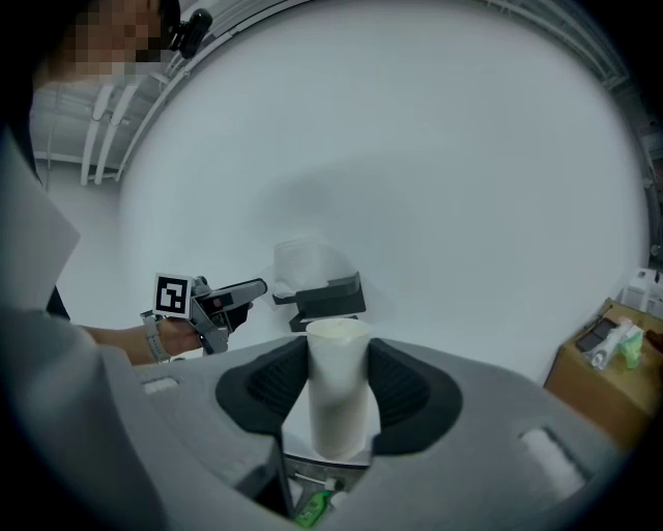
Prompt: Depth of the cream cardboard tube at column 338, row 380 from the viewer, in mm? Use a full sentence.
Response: The camera is separated from the cream cardboard tube at column 338, row 380 by 94 mm.

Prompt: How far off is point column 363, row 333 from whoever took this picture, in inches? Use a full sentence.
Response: The distance from the camera to point column 363, row 333 is 4 in.

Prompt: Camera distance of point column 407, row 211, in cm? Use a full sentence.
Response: Along the camera's viewing axis, point column 407, row 211 is 30 cm out.

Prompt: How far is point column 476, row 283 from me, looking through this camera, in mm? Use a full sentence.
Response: The camera is separated from point column 476, row 283 by 287 mm.

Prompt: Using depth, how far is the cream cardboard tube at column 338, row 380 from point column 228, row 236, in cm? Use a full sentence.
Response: distance from the cream cardboard tube at column 338, row 380 to point column 228, row 236 is roughly 47 cm

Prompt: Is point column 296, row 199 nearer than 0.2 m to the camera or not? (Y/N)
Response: N

